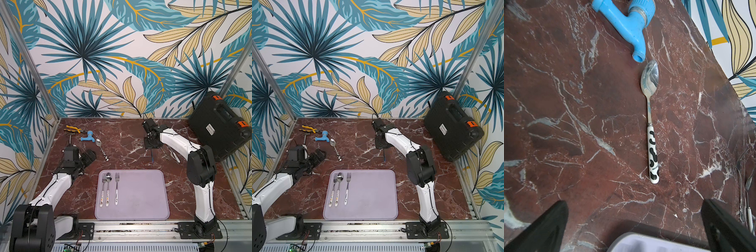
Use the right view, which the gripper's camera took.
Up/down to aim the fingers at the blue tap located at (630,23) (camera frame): up
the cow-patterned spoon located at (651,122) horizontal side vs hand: right
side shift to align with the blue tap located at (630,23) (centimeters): left: 0.6
